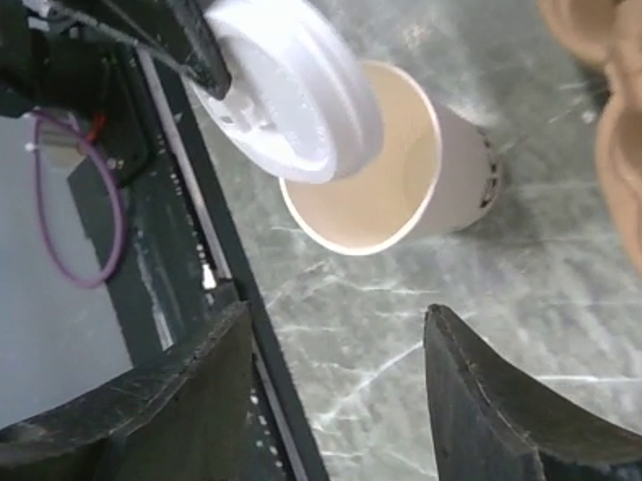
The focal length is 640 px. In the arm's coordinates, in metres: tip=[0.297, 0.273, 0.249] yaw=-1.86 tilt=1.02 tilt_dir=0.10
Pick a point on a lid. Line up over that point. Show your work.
Lid: at (301, 112)
Spot straight below the gripper: (583, 286)
Error right in the picture ≈ -0.050 m
Error up in the picture ≈ 0.064 m
Picture right, in the arm's axes = (cos(yaw), sin(yaw)) = (cos(-1.86), sin(-1.86)) = (-0.285, -0.958)
Picture up, in the arm's axes = (-sin(yaw), cos(yaw)) = (0.958, -0.285)
Move = error right × picture right + error up × picture up = -0.050 × (-0.285, -0.958) + 0.064 × (0.958, -0.285) = (0.076, 0.030) m
New position = tip + move = (0.297, 0.273) + (0.076, 0.030) = (0.373, 0.303) m
Distance to move = √(0.076² + 0.030²) = 0.082 m
Lined up to begin with (within 0.02 m)? 0.082 ≥ 0.02, so no
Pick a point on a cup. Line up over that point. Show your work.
Cup: at (438, 194)
Spot straight below the gripper: (583, 286)
Error right in the picture ≈ -0.036 m
Error up in the picture ≈ 0.043 m
Picture right, in the arm's axes = (cos(yaw), sin(yaw)) = (cos(-1.86), sin(-1.86)) = (-0.285, -0.958)
Picture up, in the arm's axes = (-sin(yaw), cos(yaw)) = (0.958, -0.285)
Move = error right × picture right + error up × picture up = -0.036 × (-0.285, -0.958) + 0.043 × (0.958, -0.285) = (0.051, 0.022) m
New position = tip + move = (0.297, 0.273) + (0.051, 0.022) = (0.348, 0.295) m
Distance to move = √(0.051² + 0.022²) = 0.056 m
Lined up to begin with (within 0.02 m)? 0.056 ≥ 0.02, so no
